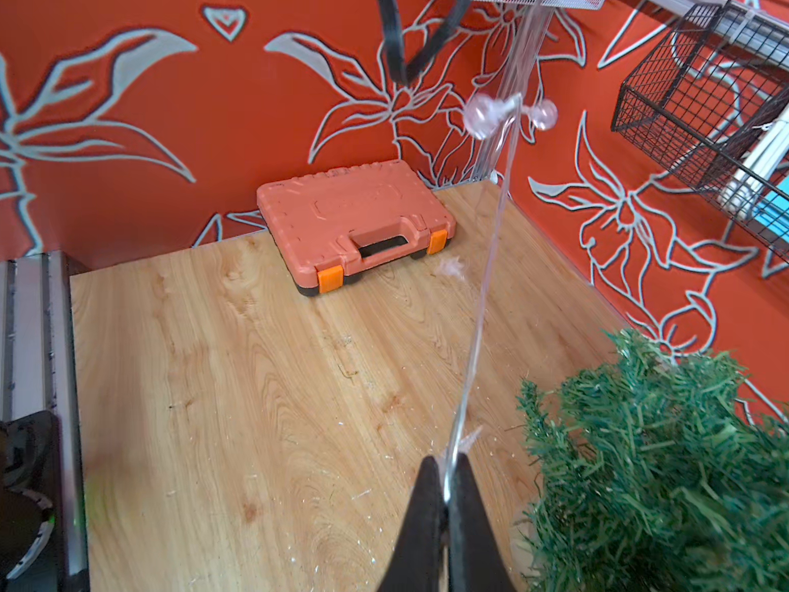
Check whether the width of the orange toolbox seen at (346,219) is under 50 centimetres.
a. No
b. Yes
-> b. Yes
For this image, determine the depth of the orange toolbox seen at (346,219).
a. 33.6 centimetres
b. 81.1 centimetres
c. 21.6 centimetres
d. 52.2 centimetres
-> d. 52.2 centimetres
